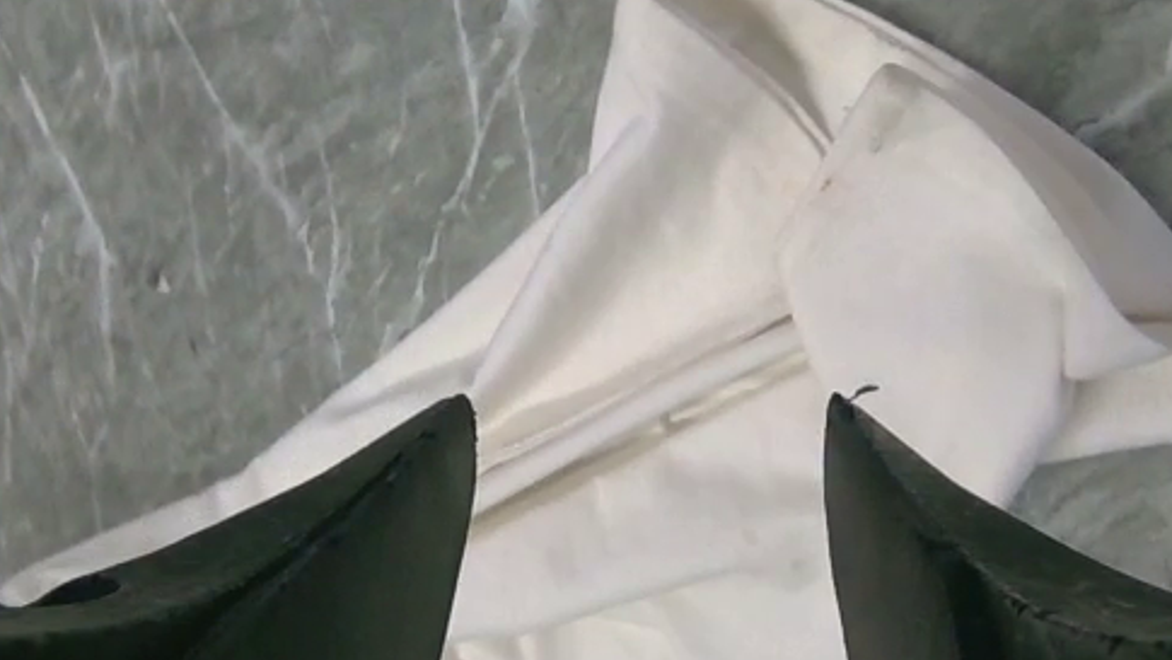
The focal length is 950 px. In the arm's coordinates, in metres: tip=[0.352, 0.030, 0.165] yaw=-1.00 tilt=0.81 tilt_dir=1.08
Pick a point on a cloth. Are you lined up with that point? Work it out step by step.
Cloth: at (813, 209)
Going straight down, the gripper lands at: (867, 303)
Error right in the picture ~ -0.016 m
Error up in the picture ~ 0.025 m
Picture right, in the arm's axes = (cos(yaw), sin(yaw)) = (cos(-1.00), sin(-1.00)) = (0.540, -0.841)
Picture up, in the arm's axes = (-sin(yaw), cos(yaw)) = (0.841, 0.540)
Move = error right * picture right + error up * picture up = -0.016 * (0.540, -0.841) + 0.025 * (0.841, 0.540) = (0.012, 0.027) m
New position = tip + move = (0.352, 0.030) + (0.012, 0.027) = (0.364, 0.057) m
Length of the move = sqrt(0.012**2 + 0.027**2) = 0.030 m
Lined up (within 0.02 m)? 0.030 >= 0.02, so no
